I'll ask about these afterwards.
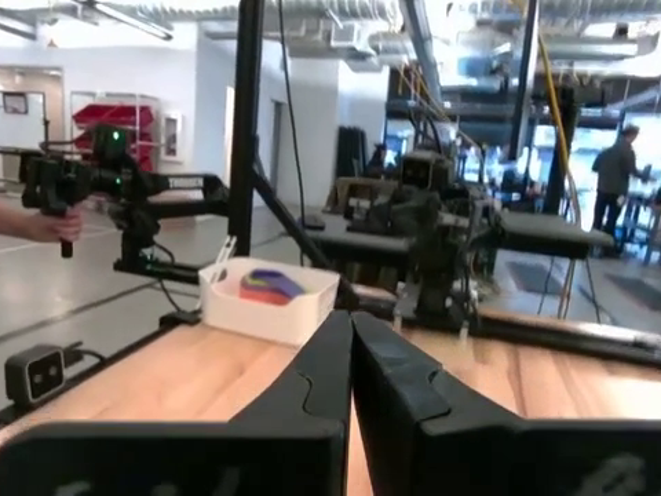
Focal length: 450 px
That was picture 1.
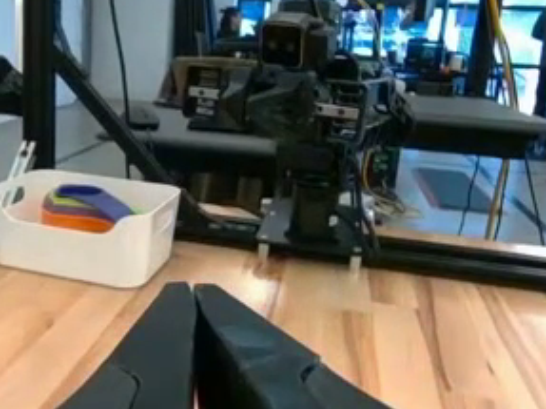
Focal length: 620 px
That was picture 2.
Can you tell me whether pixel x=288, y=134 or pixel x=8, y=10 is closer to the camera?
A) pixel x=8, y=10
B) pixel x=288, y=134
B
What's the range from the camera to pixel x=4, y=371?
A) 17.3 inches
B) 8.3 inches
A
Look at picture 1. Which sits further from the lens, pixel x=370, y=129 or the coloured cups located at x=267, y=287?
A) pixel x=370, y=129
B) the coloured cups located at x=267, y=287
A
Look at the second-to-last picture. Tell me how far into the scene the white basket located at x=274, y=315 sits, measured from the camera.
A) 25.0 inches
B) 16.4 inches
A
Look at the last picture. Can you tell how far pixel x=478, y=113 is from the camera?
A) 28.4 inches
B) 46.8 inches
B
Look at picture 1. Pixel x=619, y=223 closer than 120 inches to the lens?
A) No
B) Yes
A
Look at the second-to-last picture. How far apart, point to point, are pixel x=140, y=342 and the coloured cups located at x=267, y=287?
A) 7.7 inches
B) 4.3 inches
A
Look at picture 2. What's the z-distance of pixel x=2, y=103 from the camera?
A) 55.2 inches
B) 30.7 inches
B
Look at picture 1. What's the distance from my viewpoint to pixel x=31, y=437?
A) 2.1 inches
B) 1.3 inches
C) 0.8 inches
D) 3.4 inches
B
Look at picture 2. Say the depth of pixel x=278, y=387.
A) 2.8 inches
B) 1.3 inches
A
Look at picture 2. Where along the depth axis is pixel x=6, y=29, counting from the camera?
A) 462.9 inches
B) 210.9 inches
B
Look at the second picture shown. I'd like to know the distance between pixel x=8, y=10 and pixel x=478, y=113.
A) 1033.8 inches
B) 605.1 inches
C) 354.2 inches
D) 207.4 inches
D
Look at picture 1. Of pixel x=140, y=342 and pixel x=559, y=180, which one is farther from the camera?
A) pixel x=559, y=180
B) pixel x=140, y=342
A
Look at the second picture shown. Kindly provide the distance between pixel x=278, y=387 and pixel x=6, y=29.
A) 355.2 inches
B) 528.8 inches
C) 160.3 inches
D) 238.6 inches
D
